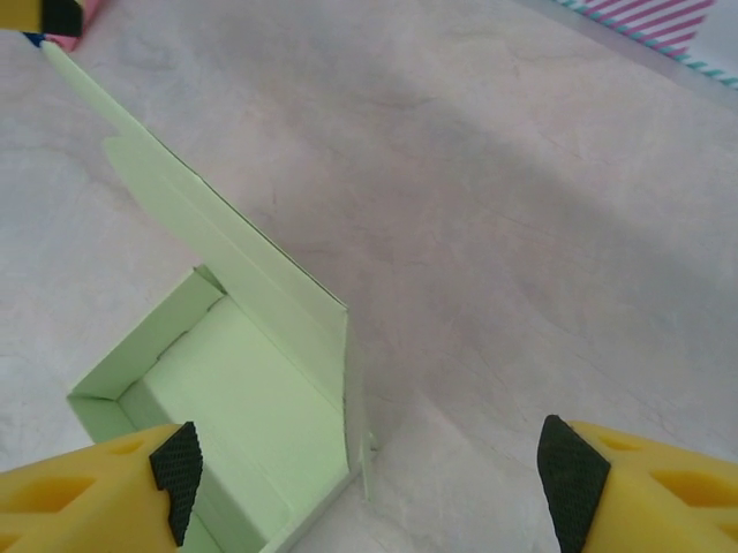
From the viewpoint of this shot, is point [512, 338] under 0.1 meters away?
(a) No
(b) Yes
a
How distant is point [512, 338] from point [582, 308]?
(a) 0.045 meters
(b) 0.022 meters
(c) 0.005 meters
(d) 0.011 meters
a
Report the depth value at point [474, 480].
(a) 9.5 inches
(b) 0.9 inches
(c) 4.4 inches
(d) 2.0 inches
a
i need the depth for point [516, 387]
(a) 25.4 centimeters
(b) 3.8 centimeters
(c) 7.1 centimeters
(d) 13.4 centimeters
a
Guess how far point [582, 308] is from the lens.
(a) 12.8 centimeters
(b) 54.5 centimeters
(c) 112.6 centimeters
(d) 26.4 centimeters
d
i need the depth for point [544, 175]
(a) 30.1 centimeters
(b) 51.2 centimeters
a
